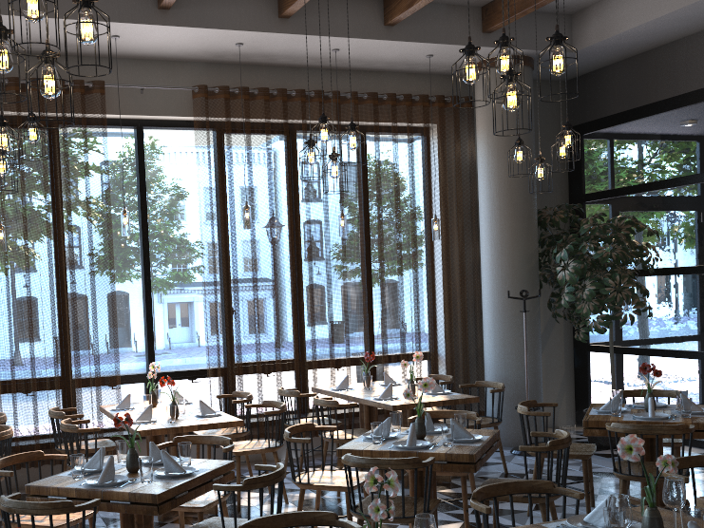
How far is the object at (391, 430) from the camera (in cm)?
550.9
